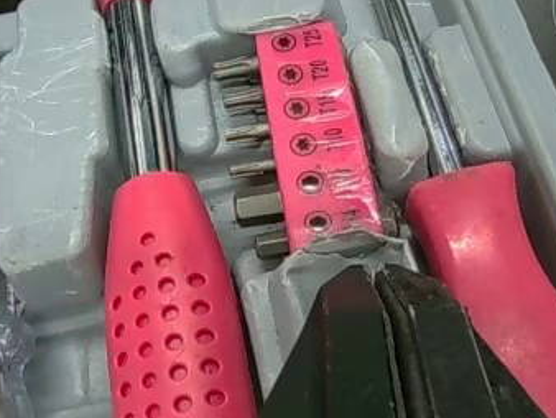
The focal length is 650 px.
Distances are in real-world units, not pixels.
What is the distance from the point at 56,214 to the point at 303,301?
0.139 feet

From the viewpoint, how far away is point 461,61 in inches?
4.57

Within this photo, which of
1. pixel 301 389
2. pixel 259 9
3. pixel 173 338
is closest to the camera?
pixel 301 389

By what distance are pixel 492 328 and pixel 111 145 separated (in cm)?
7.1

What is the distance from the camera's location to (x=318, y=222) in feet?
0.34

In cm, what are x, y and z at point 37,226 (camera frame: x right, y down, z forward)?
(-3.8, 0.3, 10.5)

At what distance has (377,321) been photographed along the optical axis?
0.262ft

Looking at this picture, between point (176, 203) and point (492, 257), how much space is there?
50 millimetres

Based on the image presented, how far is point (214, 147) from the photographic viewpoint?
11.7cm

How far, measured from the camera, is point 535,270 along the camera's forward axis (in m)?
0.10

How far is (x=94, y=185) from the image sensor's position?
11.0 centimetres

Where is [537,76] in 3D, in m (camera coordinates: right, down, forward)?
(0.046, -0.023, 0.111)

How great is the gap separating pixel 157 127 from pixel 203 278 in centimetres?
3.1

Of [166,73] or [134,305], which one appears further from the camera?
[166,73]

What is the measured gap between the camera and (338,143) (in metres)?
0.11

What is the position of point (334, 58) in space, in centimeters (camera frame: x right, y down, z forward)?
(1.0, -2.6, 11.4)

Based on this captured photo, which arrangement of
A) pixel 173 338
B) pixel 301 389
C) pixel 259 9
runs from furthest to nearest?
pixel 259 9, pixel 173 338, pixel 301 389

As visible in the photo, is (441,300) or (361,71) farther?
(361,71)

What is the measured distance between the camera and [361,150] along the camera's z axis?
106 millimetres

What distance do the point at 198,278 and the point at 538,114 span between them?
2.45 inches

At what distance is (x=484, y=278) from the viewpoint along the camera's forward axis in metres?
0.10

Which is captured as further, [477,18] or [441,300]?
[477,18]

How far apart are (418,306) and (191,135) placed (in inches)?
2.18
